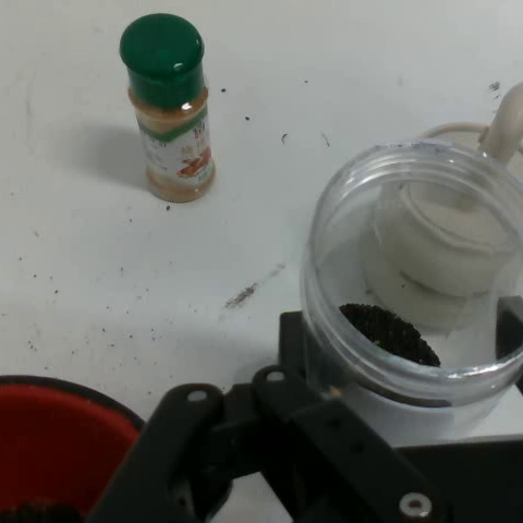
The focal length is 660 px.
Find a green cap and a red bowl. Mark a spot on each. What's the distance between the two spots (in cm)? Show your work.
Green cap: at (160, 44), depth ≈ 28.7 cm
Red bowl: at (34, 440), depth ≈ 26.5 cm
Offset in the image plane ≈ 17.2 cm
Depth offset = 28.7 - 26.5 = 2.2 cm
Straight-line distance = √(offset in the image plane² + depth offset²) = √(17.2² + 2.2²) = 17.3 cm
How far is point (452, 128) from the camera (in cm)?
30.6
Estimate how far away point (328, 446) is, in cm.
10.8
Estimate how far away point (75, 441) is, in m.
0.26
